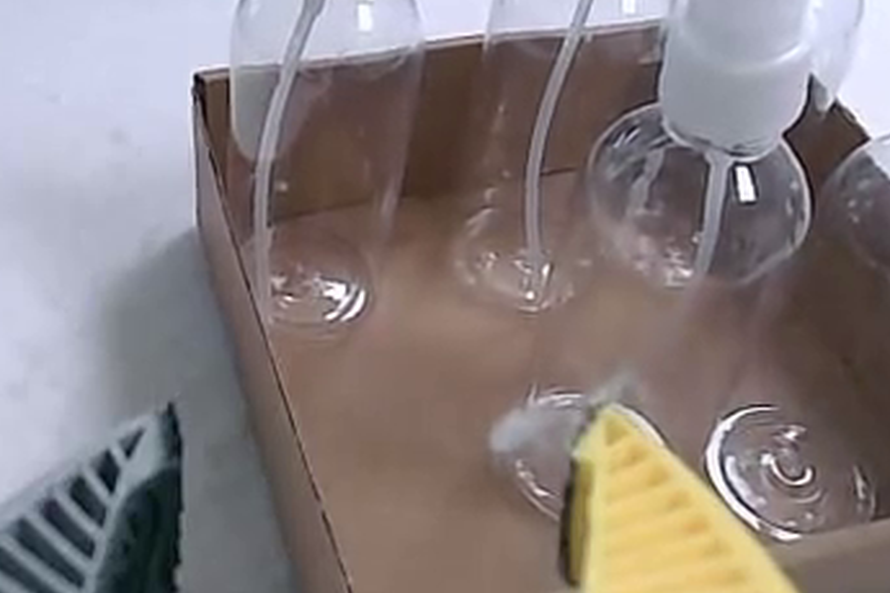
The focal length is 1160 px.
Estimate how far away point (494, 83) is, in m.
0.285
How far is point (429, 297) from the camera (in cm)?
32.2
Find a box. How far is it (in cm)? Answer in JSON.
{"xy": [370, 388], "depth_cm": 29.9}
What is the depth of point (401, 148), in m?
0.279
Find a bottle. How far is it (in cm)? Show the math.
Location: (326, 32)
Edge pixels: (237, 6), (420, 25)
Size in the image = sqrt((420 - 237)^2 + (25 - 6)^2) = 184 px
True size: about 4.1 cm
Depth = focal length * true size / size in the image = 1160 * 4.1 / 184 = 25.8 cm
